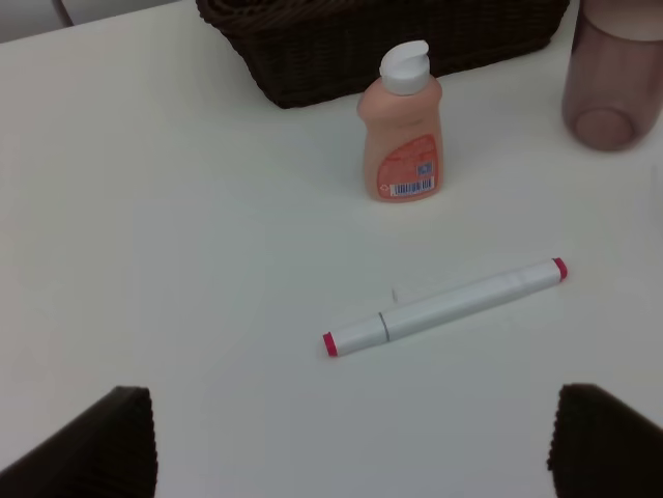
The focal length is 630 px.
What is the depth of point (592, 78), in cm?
41.3
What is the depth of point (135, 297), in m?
0.42
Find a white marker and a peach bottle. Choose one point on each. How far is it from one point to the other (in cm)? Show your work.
White marker: pixel (447, 307), depth: about 38.4 cm
Peach bottle: pixel (401, 135), depth: about 39.5 cm
Gap in the image plane: about 11.0 cm
Depth gap = 39.5 - 38.4 = 1.1 cm
Total distance = sqrt(gap in the image plane^2 + depth gap^2) = sqrt(11.0^2 + 1.1^2) = 11.1 cm
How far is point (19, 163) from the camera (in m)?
0.50
